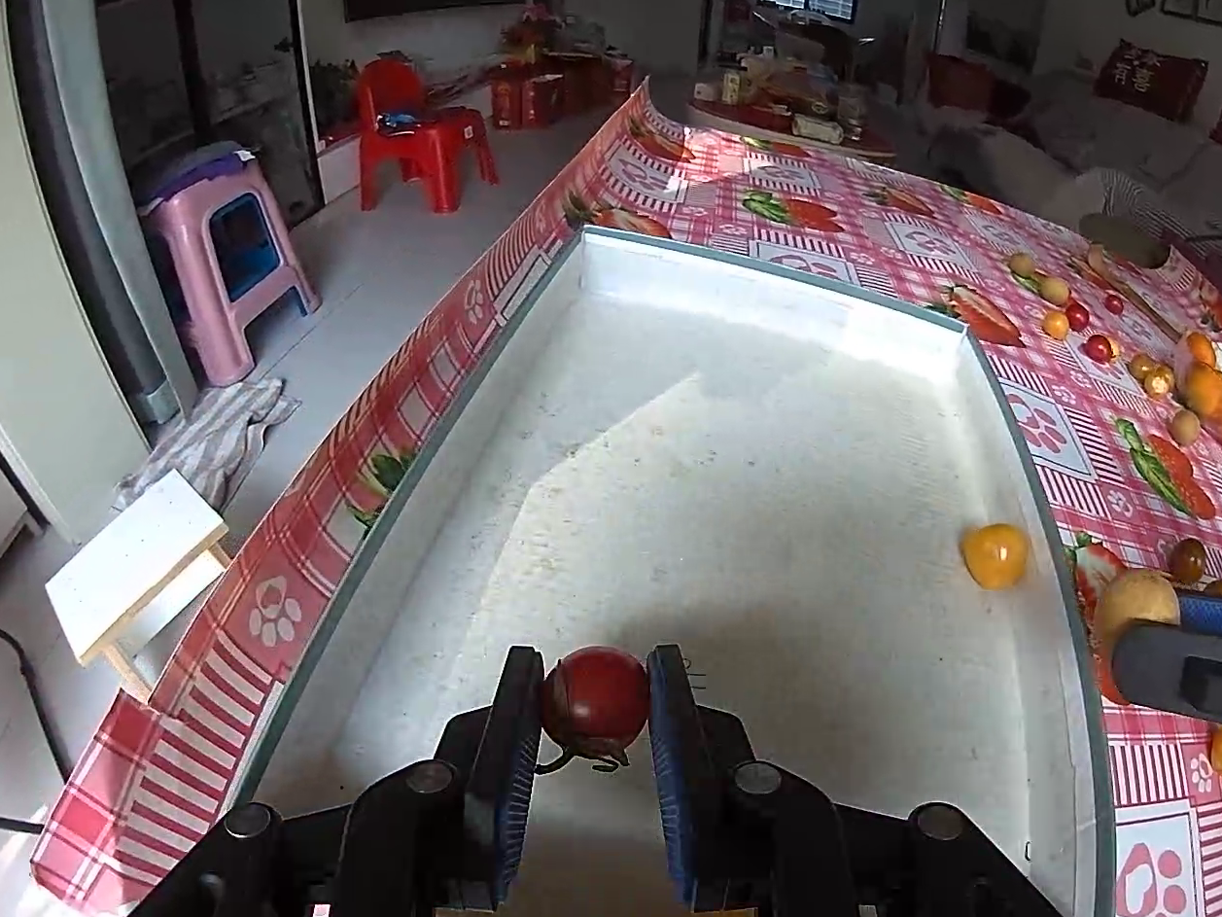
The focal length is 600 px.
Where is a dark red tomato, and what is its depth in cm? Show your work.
Pixel: (597, 688)
Endpoints: (592, 758), (597, 646)
Span in the image = sqrt((597 - 592)**2 + (758 - 646)**2) = 112 px
Actual span ~ 2.2 cm
Distance = focal length * actual span / span in the image = 600 * 2.2 / 112 = 11.8 cm
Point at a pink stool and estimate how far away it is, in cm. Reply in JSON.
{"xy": [219, 316], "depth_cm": 105.9}
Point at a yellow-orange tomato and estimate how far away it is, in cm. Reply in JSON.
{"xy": [996, 548], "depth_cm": 17.8}
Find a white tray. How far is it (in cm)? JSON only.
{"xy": [737, 461], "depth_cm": 22.0}
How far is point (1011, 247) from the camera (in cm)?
46.5
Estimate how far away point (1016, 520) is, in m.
0.190
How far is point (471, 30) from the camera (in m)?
2.394
